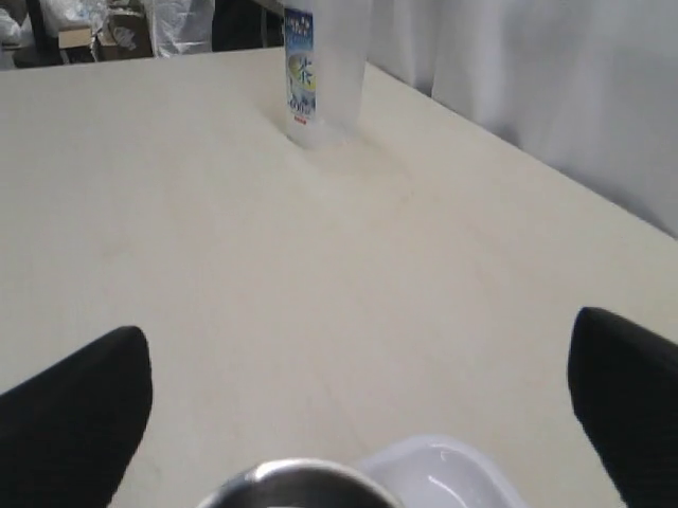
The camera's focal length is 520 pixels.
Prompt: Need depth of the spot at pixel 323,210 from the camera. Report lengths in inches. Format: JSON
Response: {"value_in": 17}

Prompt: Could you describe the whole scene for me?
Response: Two black gripper fingers reach in from the left and right over a pale tabletop. A shiny metal rim and a white dish are partly visible at the bottom, and a clear bottle with a blue label stands toward the back. Beyond the table are a pale curtain on the right and some boxes and plastic wrapping at the upper left.

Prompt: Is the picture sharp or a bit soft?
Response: A bit soft and grainy

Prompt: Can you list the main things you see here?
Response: Clear bottle, metal round rim, white dish, tabletop, two black gripper fingers

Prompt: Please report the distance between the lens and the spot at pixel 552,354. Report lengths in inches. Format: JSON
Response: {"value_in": 12}

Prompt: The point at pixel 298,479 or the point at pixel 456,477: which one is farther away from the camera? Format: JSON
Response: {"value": "point at pixel 456,477"}

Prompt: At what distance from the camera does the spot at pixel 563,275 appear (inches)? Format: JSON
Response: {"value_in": 15}

